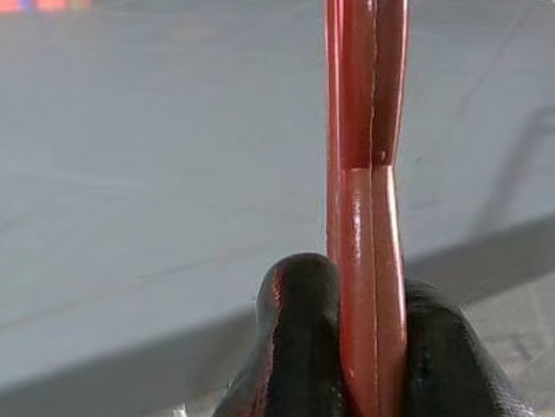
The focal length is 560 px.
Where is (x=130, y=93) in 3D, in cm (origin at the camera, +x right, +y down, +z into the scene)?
(-10.3, -8.1, 41.1)

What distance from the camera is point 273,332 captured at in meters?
0.074

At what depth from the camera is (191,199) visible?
270 mm

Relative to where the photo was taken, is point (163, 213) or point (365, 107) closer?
point (365, 107)

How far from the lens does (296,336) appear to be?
0.071 metres

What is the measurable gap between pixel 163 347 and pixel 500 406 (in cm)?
15.1

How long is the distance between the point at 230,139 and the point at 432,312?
267 mm

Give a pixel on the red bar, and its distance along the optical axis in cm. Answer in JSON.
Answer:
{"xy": [365, 202], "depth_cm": 7.9}

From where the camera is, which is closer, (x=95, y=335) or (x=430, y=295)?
(x=430, y=295)

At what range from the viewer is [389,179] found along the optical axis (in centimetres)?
8.2

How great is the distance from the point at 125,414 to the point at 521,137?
25.3cm

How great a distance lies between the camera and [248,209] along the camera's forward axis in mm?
258

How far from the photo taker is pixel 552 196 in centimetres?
25.5

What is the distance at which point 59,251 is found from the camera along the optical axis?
9.42 inches

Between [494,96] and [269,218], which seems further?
[494,96]

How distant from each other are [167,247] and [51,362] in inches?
2.72

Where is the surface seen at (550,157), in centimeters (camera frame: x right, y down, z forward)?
(14.7, -2.8, 29.0)

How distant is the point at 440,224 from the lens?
24.0 cm
